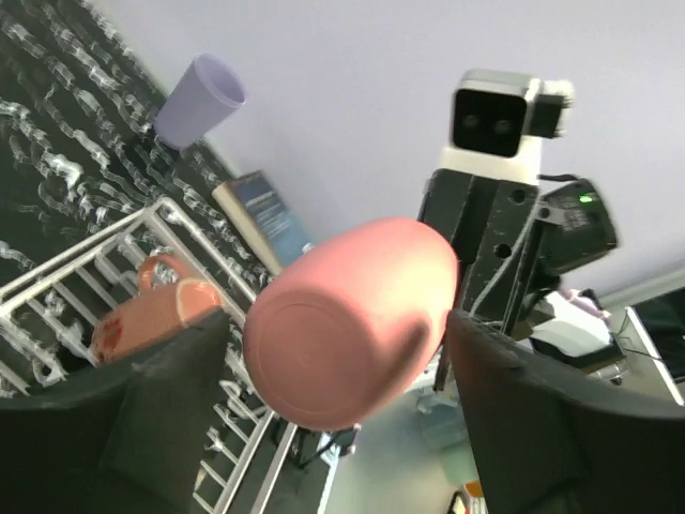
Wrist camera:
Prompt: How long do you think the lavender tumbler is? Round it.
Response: about 15 centimeters

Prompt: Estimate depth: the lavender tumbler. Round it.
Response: about 56 centimeters

